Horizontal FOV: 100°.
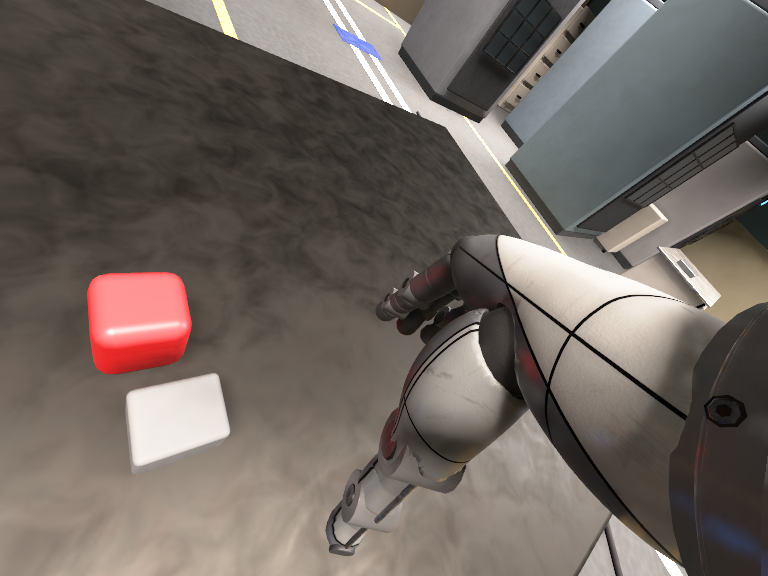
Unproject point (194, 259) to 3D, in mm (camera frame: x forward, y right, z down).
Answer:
(440, -256, -39)

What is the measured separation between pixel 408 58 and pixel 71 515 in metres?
5.71

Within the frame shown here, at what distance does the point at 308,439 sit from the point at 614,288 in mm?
401

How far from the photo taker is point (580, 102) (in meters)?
3.97

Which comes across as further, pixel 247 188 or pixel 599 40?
pixel 599 40

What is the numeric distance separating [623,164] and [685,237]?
6.883ft

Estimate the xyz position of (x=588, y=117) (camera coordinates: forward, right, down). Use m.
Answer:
(3.915, 2.461, -2.052)

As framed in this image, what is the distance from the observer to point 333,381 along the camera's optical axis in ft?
1.49

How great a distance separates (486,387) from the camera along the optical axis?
0.08 m

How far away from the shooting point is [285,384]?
41.6 centimetres

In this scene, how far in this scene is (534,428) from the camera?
2.083 feet

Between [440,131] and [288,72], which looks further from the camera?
[440,131]

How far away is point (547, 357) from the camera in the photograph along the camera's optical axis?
6.6 cm

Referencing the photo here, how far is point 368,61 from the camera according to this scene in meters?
3.94

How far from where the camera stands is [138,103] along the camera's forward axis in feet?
1.75

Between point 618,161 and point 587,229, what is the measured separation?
1.06m

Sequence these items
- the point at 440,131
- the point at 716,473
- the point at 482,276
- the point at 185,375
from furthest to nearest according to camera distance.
the point at 440,131 → the point at 185,375 → the point at 482,276 → the point at 716,473

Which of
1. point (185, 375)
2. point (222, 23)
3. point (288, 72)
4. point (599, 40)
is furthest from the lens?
point (599, 40)

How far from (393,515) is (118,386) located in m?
0.34

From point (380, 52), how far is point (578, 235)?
3.77 meters

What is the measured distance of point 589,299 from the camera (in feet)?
0.22

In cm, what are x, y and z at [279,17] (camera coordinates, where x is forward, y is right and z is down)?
(319.1, -102.5, -265.3)

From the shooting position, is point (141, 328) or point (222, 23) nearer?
point (141, 328)
